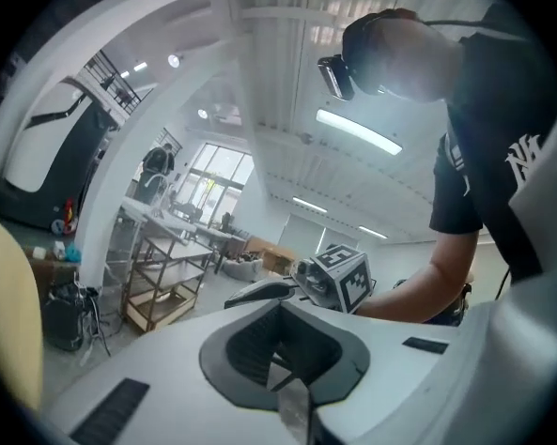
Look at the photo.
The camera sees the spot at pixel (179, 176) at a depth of 5.95 metres.
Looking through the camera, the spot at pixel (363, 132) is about 1.43 metres away.
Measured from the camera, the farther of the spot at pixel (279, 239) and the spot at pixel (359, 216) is the spot at pixel (279, 239).
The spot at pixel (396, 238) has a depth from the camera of 4.45 metres.
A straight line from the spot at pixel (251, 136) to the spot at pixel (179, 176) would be 5.49 metres long.
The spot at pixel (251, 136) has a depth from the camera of 2.49 metres.
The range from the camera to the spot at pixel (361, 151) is 2.08 metres.
